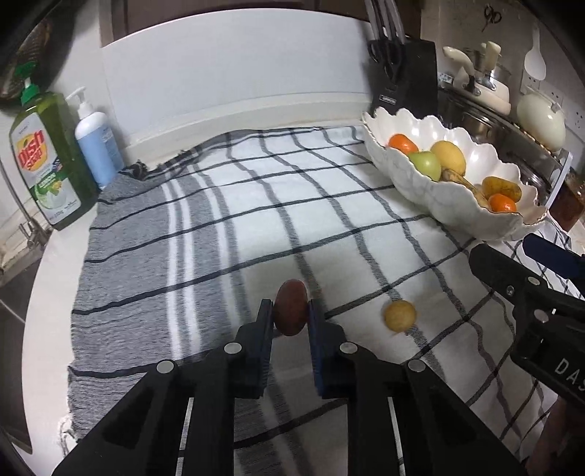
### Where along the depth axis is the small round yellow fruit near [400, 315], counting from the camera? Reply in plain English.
The small round yellow fruit near [400, 315] lies at roughly 13.4 centimeters from the camera.

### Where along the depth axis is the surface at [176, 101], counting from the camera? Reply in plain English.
The surface at [176, 101] lies at roughly 29.0 centimeters from the camera.

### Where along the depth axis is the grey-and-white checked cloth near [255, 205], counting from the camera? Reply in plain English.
The grey-and-white checked cloth near [255, 205] lies at roughly 23.0 centimeters from the camera.

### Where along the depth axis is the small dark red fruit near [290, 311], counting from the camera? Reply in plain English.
The small dark red fruit near [290, 311] lies at roughly 11.3 centimeters from the camera.

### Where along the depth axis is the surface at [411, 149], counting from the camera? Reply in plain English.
The surface at [411, 149] lies at roughly 23.9 centimeters from the camera.

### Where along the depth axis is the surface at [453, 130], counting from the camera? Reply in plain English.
The surface at [453, 130] lies at roughly 28.4 centimeters from the camera.

